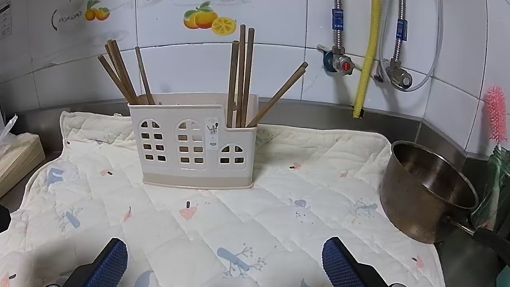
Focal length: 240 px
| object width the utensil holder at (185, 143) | 18.7 cm. |
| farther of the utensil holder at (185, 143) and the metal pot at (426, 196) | The utensil holder. |
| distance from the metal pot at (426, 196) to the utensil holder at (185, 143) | 35.8 cm. |
